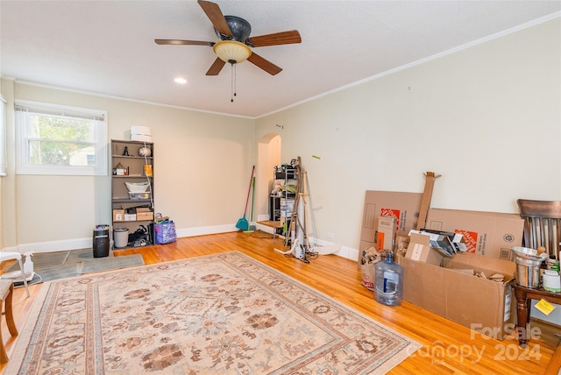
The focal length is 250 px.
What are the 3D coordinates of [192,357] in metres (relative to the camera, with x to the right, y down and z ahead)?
(-0.63, 1.21, 1.81)

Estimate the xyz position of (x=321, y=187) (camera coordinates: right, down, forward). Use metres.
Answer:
(0.72, -0.01, 4.51)

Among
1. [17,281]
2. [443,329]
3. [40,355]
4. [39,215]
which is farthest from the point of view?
[39,215]

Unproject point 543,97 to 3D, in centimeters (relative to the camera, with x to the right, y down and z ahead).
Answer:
(237, -81, 230)

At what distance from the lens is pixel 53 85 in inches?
164

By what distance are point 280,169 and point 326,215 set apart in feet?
4.61

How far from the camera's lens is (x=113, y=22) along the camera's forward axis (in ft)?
7.94

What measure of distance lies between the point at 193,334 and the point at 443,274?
2.28 m

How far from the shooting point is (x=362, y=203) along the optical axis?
381cm

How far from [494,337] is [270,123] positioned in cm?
501

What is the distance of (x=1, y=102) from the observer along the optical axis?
3.69 m

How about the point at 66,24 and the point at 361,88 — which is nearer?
the point at 66,24

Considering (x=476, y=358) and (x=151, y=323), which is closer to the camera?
(x=476, y=358)

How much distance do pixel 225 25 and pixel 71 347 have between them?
2.76 metres

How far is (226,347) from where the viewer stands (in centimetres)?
192

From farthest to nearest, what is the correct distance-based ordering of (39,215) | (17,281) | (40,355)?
(39,215) → (17,281) → (40,355)

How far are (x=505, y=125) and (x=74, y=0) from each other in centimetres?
408

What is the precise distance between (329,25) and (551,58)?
1.98 metres

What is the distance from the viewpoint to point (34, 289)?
2873mm

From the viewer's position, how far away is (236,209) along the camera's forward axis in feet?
20.3

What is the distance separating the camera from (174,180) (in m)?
5.34

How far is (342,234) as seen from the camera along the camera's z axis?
4125 millimetres

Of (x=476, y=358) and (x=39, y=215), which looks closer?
(x=476, y=358)
